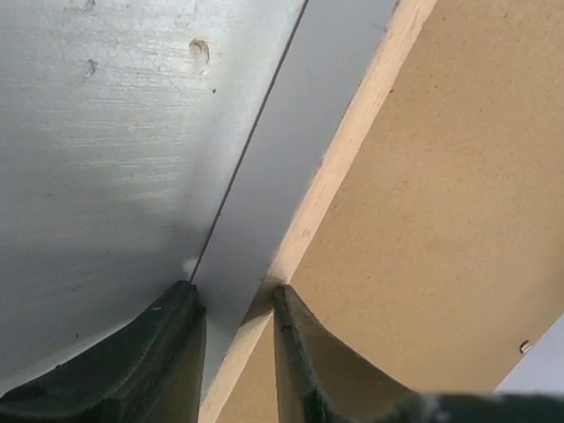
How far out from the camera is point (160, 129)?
0.107m

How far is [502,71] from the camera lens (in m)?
0.180

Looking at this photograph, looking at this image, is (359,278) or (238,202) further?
(359,278)

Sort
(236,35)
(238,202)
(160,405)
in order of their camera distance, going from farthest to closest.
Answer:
(238,202) > (236,35) > (160,405)

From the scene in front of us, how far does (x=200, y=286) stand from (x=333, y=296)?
64 millimetres

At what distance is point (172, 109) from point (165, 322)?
43mm

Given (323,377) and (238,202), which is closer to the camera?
(323,377)

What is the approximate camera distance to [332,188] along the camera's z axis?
133 millimetres

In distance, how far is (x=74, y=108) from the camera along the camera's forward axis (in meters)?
0.089

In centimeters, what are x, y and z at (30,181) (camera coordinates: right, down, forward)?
(-4.4, -0.5, 9.1)

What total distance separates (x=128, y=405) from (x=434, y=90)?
13.0 cm

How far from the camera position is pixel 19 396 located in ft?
0.228

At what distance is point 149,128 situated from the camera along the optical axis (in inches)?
4.12

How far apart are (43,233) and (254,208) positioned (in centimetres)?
5.2

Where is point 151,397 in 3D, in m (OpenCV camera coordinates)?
(-0.020, 0.029, 0.080)

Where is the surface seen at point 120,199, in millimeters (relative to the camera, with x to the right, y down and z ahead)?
(-34, -2, 110)

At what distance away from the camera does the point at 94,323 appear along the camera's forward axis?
0.128m

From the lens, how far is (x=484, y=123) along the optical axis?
0.627 feet

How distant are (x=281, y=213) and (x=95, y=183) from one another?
46 millimetres

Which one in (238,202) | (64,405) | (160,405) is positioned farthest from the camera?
(238,202)

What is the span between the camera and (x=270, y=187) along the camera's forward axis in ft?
0.428

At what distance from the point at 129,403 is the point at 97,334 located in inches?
2.67
